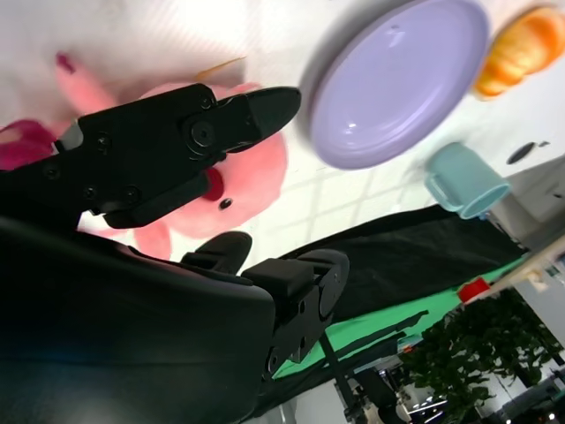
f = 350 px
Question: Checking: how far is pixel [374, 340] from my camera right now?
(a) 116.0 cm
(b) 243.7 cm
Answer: a

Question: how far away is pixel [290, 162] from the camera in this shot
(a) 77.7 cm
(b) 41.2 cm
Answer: b

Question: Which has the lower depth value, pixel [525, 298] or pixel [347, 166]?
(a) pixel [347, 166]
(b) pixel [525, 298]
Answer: a

